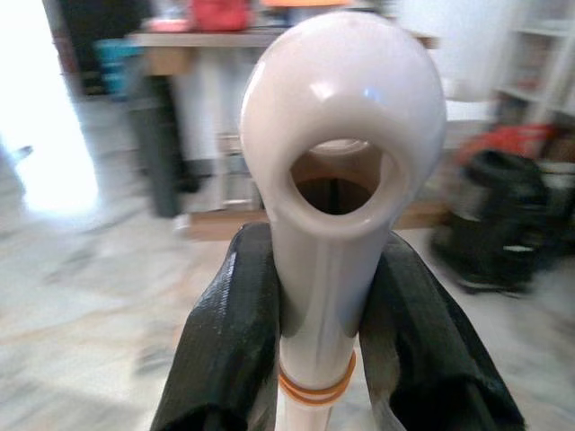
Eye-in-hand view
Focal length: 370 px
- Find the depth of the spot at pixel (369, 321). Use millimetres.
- ~76 mm
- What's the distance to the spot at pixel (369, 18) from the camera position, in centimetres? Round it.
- ~6 cm
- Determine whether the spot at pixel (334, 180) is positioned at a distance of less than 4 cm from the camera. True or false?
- False
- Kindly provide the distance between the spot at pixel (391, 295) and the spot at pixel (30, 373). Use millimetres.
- ~1213 mm
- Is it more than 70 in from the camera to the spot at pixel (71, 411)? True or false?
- False
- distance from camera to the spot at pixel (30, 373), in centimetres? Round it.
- ~97 cm
